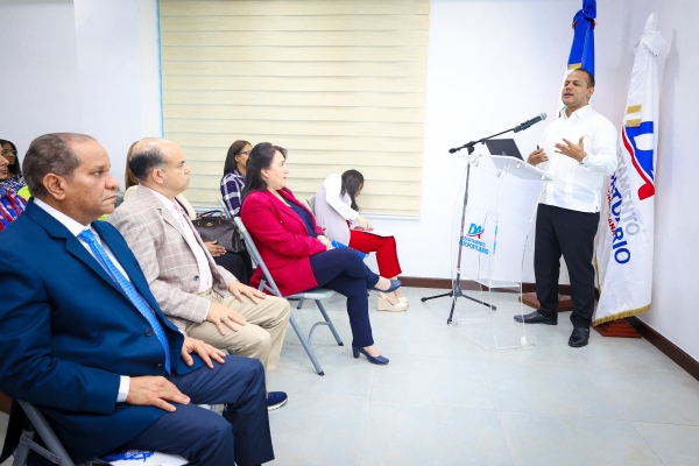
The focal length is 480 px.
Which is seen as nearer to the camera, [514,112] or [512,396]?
[512,396]

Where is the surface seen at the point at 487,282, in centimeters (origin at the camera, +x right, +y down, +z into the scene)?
(91, 33, 319)

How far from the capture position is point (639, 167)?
324cm

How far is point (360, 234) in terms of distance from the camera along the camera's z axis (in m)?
4.01

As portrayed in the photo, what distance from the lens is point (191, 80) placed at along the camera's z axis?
4.46 metres

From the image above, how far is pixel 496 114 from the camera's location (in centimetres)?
421

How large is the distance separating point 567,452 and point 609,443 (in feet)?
0.75

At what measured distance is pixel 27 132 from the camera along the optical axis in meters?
4.80

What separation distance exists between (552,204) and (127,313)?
2.89 meters

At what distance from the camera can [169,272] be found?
1.92 metres

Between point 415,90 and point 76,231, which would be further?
point 415,90

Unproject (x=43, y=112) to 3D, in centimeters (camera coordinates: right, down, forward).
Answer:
(-300, -118, 475)

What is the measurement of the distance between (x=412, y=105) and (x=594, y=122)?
1545mm

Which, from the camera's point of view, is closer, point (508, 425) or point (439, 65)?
point (508, 425)

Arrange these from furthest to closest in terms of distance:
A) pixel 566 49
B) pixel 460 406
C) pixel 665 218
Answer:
pixel 566 49 > pixel 665 218 > pixel 460 406

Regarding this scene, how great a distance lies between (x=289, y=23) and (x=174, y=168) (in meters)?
2.80

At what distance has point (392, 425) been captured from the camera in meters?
2.24

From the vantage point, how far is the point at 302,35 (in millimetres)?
4277

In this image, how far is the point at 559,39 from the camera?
4.05 metres

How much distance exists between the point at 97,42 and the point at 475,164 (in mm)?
3427

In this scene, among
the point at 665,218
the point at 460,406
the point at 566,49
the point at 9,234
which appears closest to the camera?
the point at 9,234

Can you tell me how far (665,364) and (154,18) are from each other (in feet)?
15.8

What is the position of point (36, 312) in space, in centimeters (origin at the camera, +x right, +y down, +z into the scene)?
(-74, 19, 115)
